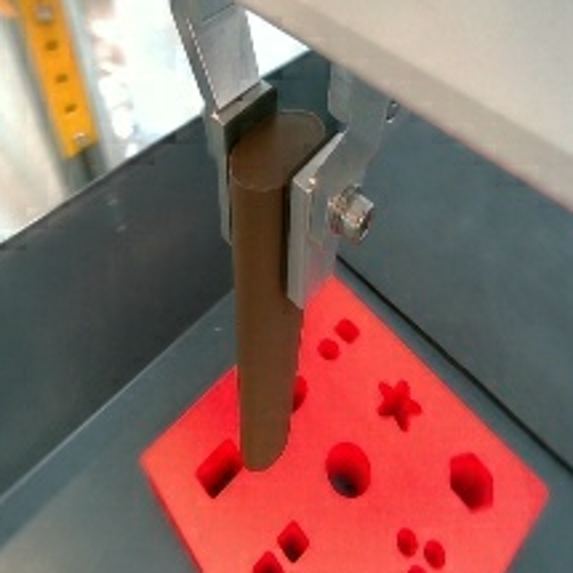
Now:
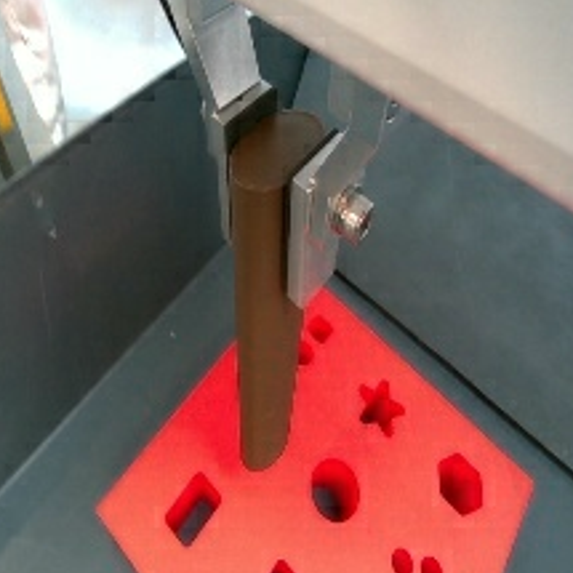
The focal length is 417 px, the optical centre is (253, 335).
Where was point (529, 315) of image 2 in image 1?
[556, 334]
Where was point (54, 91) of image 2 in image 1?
[132, 116]
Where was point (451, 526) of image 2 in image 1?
[458, 517]
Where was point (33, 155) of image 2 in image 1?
[110, 165]
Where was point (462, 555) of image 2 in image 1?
[466, 545]
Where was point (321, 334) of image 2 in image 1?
[347, 335]
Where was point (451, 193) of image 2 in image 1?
[481, 215]
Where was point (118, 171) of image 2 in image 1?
[177, 182]
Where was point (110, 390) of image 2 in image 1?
[160, 370]
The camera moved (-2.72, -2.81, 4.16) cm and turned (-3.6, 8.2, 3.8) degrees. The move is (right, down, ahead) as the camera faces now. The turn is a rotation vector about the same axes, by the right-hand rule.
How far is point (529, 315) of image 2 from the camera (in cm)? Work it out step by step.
Same point in image 1: (556, 334)
Lens distortion: small
With the camera's turn undone = (556, 334) rotated by (3.6, -8.2, -3.8) degrees = (472, 292)
Parallax in x = 472 - 529 = -57 px
Pixels from centre = 472 - 253 = 219 px
Depth = (focal length * move right - pixels from centre * move ahead) / parallax = (417 * (-2.72) - 219 * 4.16) / (-57) = (-1134.24 - 911.04) / (-57) = -2045.28 / (-57) = 35.9 cm
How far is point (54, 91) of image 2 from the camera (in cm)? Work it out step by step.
Same point in image 1: (132, 116)
Lens distortion: small, but non-square pixels can throw off triangulation
Depth ≈ 31.6 cm
